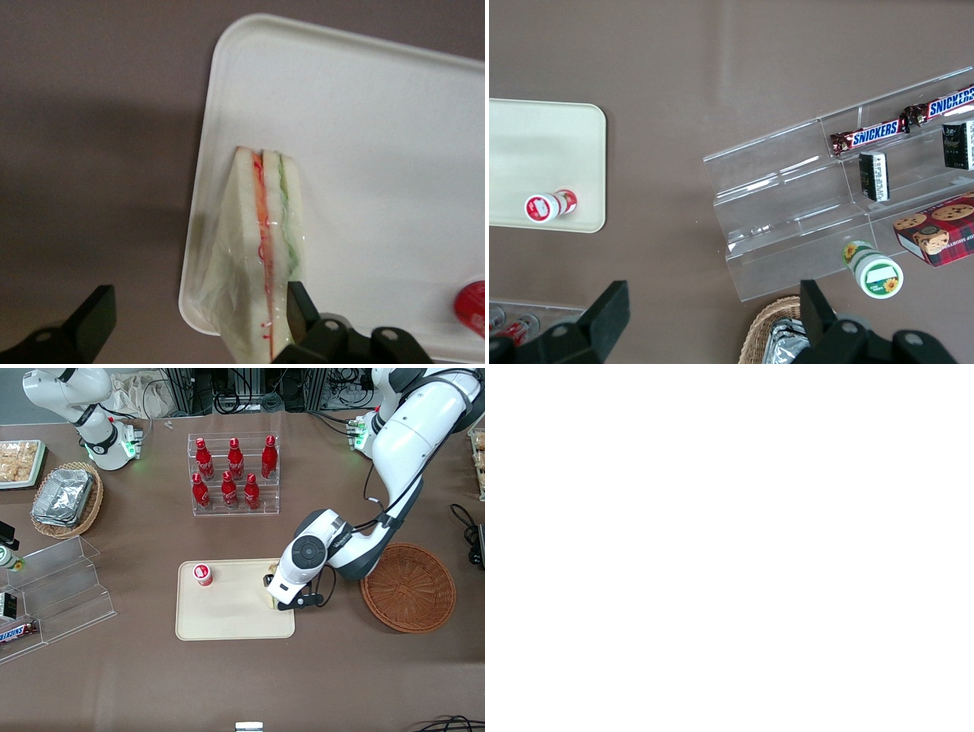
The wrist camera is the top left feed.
I'm trying to figure out if the cream tray located at (378, 152) or the sandwich located at (261, 250) is closer to the camera. Which?
The sandwich.
Identify the one closer to the camera: the spot at pixel (119, 205) or the spot at pixel (231, 242).
The spot at pixel (231, 242).
Next: depth of the spot at pixel (424, 244) minus depth of the spot at pixel (351, 54). No need to be exact.
5 cm.
